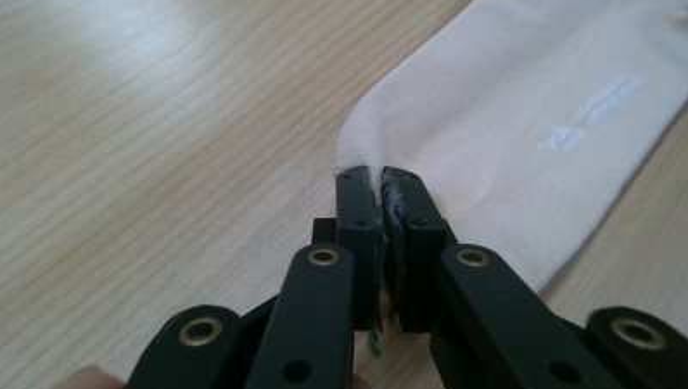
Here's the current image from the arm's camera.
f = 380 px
1. Does the gap between the lens and pixel <540, 132> exceed 22 cm?
no
2. Would you say the counter at <144, 142> is behind pixel <585, 182>, depth-wise, from the camera's view?
yes
